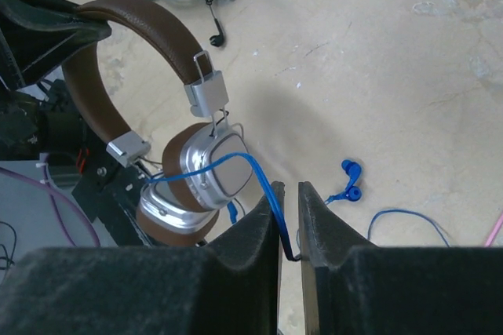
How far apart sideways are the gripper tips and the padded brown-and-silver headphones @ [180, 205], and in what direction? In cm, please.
left 10.0 cm
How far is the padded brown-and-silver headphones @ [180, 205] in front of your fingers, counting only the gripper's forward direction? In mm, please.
72 mm
